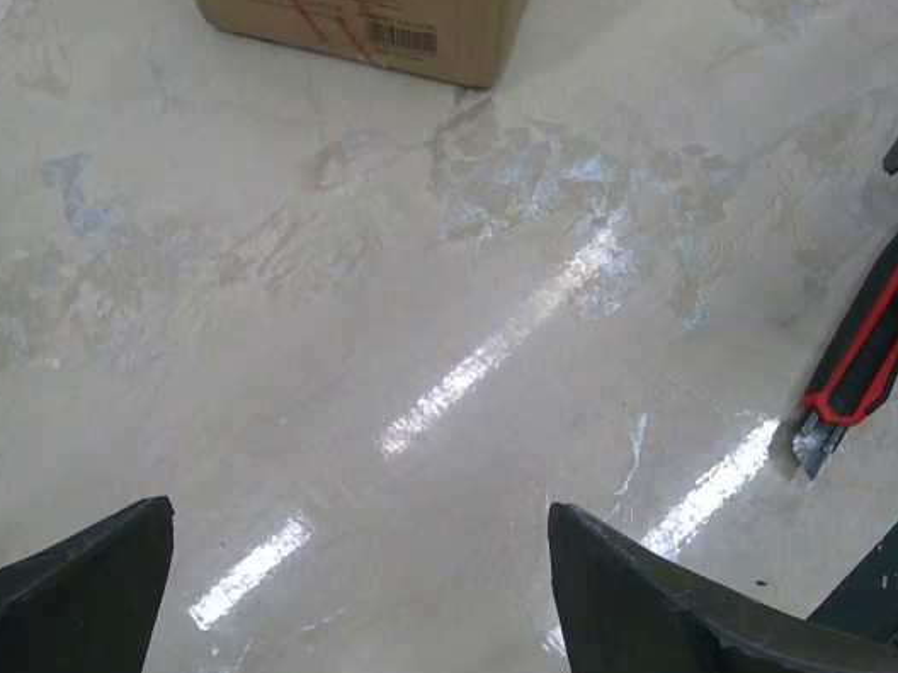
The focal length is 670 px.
Is the gripper located left or right of the box at [441, 34] in the camera view?
Answer: left
Should the red-and-black utility knife at [852, 381] go left or right, in this view, to end up in line with the gripper?
Answer: left
In the image, is the red-and-black utility knife at [852, 381] down or up with respect to the box at [441, 34]?
Answer: down
